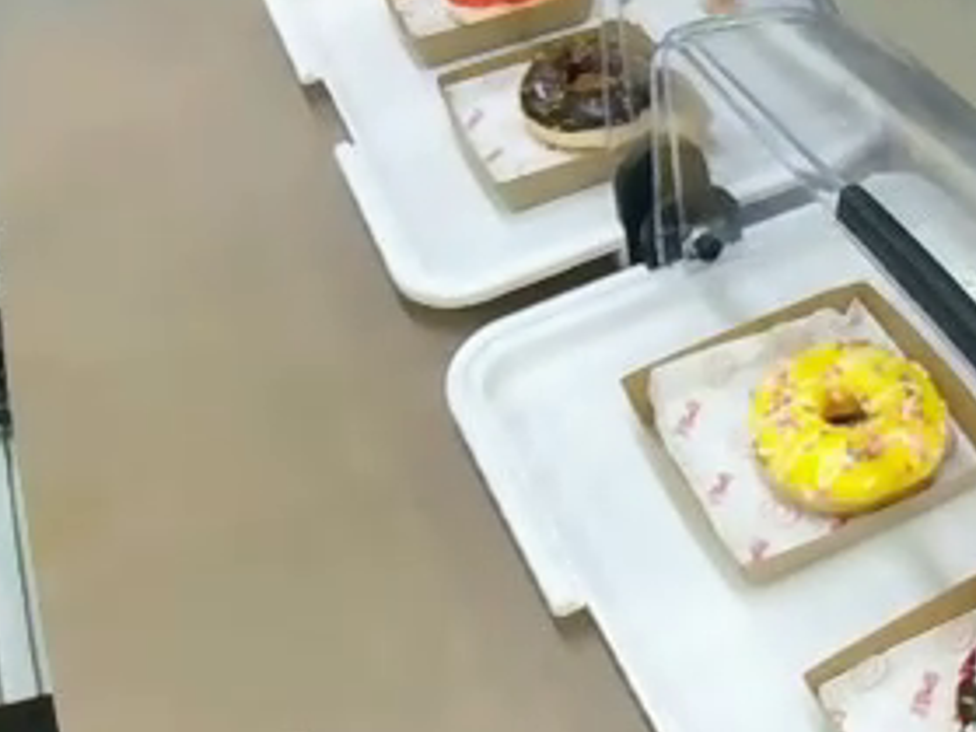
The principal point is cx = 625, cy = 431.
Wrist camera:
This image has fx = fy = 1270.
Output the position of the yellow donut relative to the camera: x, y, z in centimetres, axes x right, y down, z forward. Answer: (10.9, -0.7, 60.3)
